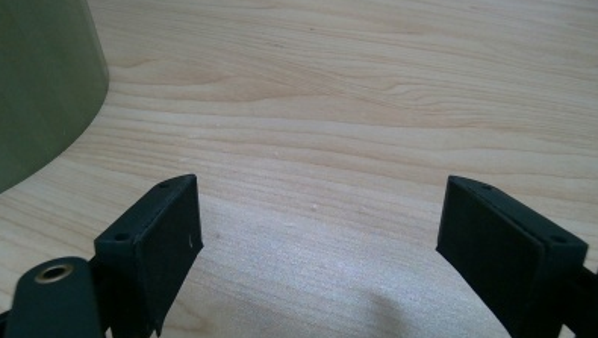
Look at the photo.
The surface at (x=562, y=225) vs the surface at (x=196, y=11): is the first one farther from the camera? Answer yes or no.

No

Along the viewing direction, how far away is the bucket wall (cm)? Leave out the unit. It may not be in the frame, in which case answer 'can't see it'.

12.5

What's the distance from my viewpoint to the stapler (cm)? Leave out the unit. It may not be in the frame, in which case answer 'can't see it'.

can't see it

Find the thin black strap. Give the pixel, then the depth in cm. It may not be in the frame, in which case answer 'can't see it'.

can't see it

